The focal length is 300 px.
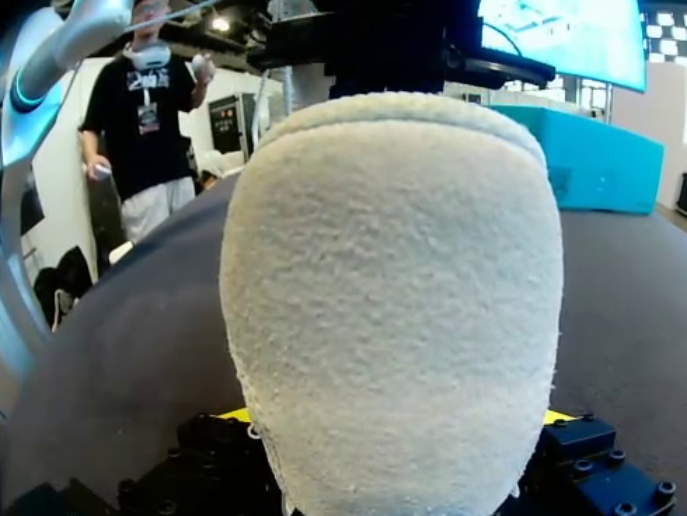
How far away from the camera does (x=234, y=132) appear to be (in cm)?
442.2

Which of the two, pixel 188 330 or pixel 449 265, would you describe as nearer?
pixel 449 265

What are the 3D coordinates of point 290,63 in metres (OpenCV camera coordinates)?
(-0.029, -0.093, 0.118)

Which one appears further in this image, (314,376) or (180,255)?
(180,255)

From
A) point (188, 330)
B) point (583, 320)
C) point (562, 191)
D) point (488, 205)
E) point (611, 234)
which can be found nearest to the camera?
point (488, 205)

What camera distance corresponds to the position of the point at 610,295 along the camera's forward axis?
161mm

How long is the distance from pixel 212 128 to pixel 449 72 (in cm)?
536.9

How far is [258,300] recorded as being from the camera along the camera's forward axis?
53 millimetres

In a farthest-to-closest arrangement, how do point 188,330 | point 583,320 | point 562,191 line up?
1. point 562,191
2. point 188,330
3. point 583,320

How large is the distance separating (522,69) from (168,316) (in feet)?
0.948

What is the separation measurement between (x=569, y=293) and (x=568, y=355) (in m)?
0.069

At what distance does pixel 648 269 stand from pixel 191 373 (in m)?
0.409

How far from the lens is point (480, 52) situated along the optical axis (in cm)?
9.0

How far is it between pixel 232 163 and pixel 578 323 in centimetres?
466.1

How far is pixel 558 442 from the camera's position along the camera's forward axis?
0.159ft

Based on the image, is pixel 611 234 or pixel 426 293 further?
pixel 611 234

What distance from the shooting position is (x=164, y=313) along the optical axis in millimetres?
227

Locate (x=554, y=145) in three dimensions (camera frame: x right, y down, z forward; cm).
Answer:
(25.8, -15.7, 28.8)

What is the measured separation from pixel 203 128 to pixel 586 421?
207.19 inches

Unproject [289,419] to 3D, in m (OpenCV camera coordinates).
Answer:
(-0.012, 0.031, 0.052)

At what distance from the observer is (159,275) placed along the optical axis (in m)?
0.302

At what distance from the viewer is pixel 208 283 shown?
0.259 metres

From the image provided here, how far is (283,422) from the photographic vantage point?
52 millimetres
